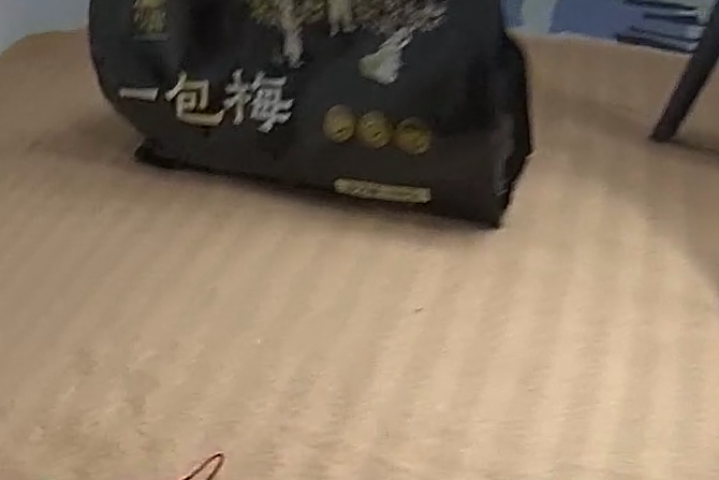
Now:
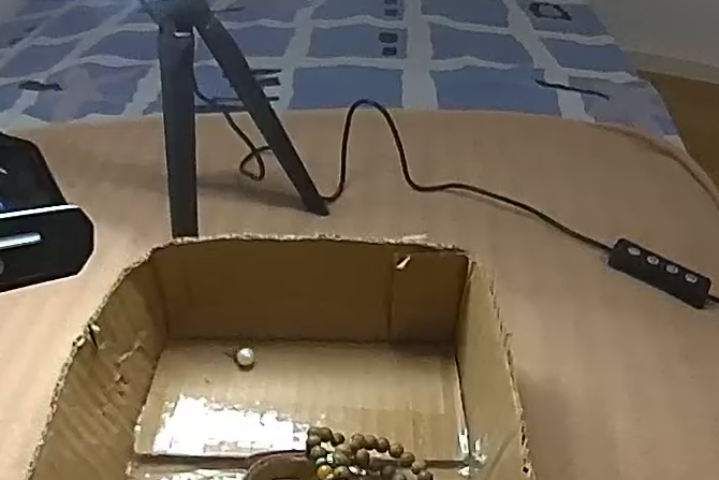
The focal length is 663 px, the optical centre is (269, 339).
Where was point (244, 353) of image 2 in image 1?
out of view
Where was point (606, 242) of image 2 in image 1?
out of view
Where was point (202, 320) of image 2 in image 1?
out of view
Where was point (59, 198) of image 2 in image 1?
[527, 134]
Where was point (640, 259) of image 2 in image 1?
out of view
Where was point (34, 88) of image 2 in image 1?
out of view
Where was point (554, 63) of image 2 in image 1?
out of view
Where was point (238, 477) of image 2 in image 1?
out of view
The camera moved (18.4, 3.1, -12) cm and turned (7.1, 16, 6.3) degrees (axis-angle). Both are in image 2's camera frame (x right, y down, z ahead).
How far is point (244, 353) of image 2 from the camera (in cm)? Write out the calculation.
Same point in image 1: out of view, so can't triangulate
Estimated depth ≈ 33.2 cm
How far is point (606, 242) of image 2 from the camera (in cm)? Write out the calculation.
Same point in image 1: out of view, so can't triangulate
Estimated depth ≈ 39.3 cm
